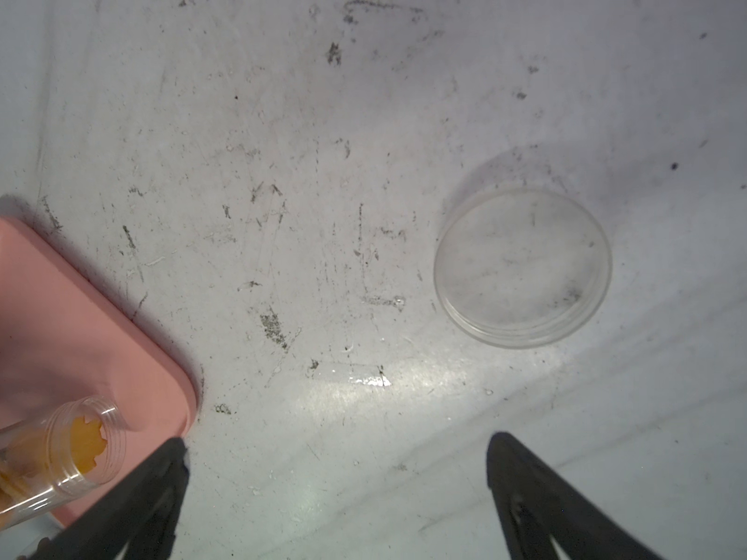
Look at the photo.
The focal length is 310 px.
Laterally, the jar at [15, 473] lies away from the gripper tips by 9.0 inches left.
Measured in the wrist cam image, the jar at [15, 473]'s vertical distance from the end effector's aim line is 5.1 inches down.
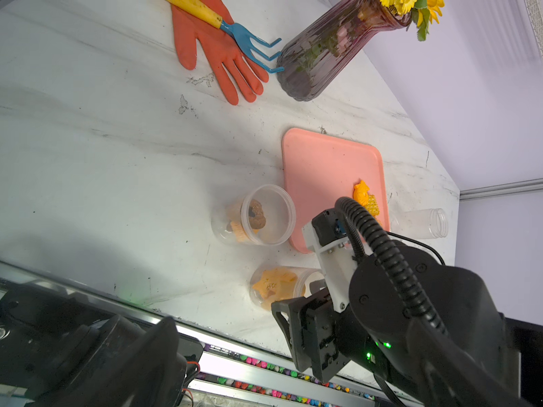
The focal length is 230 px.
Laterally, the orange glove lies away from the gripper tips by 4.6 inches left.
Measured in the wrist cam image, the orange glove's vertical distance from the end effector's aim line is 4.9 inches up.
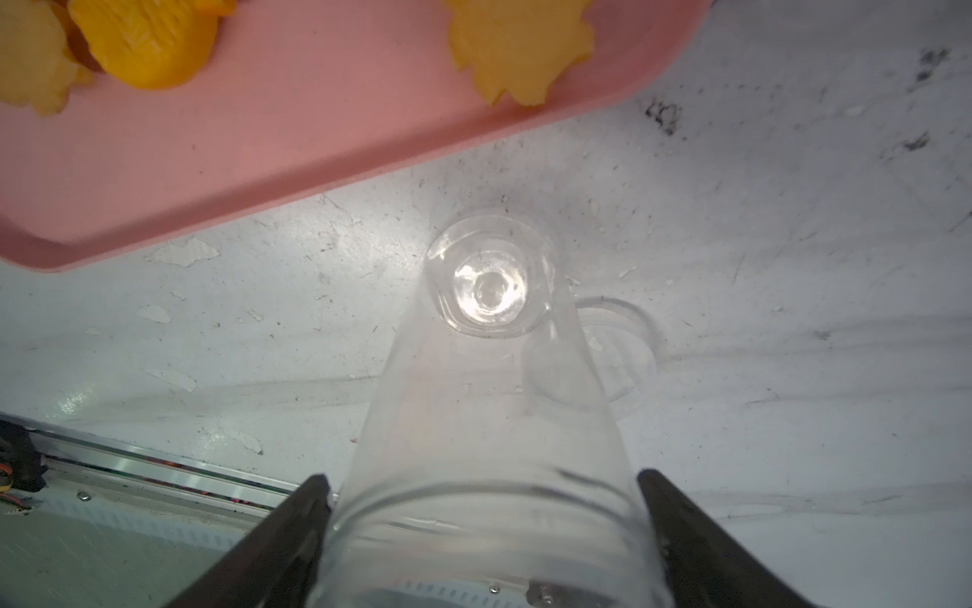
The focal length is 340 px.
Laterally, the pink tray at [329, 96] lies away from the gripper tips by 2.2 inches left.
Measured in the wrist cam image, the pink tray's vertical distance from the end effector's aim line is 3.7 inches up.
